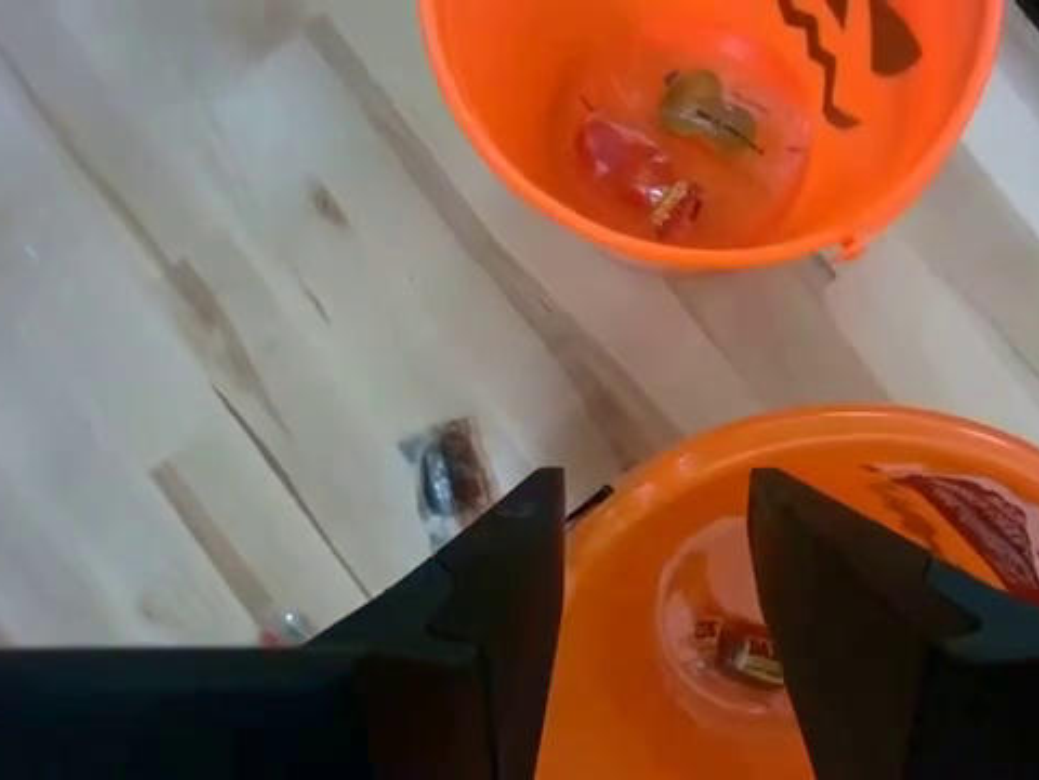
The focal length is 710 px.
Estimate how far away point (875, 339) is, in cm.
28.5
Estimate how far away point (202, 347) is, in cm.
29.4
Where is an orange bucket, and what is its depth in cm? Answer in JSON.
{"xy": [511, 46], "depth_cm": 22.9}
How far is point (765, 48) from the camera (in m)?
0.281
